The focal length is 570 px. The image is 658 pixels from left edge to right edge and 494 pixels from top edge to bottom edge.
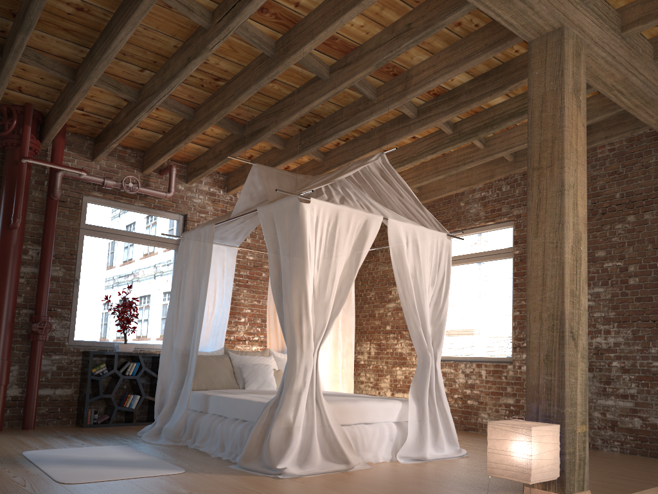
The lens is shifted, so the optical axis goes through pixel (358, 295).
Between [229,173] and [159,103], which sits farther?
[229,173]

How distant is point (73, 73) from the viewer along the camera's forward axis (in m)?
5.29

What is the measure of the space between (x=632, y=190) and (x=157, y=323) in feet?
19.0

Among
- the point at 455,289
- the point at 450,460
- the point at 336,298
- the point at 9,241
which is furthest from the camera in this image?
the point at 455,289

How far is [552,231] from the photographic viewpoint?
3700 mm

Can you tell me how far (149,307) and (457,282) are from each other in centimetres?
407

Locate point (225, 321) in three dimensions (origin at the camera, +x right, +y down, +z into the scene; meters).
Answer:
(-1.48, 0.29, 6.40)

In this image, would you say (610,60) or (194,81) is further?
(194,81)

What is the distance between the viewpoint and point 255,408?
4.62 metres

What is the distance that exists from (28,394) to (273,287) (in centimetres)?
328

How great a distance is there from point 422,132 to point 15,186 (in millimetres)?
4316

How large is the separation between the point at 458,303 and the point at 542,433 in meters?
4.47

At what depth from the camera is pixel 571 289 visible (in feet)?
11.9

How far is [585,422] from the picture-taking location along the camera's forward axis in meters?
3.65

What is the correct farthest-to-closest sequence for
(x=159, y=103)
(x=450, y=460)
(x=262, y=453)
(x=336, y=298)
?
(x=159, y=103) > (x=450, y=460) > (x=336, y=298) > (x=262, y=453)

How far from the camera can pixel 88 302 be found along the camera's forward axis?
6.72m

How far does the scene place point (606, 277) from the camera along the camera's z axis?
20.0ft

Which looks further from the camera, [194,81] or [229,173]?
[229,173]

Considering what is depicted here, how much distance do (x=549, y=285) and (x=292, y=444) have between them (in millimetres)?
2093

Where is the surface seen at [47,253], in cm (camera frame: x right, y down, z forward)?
(-336, -46, 616)

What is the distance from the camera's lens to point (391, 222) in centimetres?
499

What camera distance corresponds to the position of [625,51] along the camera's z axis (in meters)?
4.38

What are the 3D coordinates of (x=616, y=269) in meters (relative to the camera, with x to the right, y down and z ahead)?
(2.75, -0.29, 6.02)
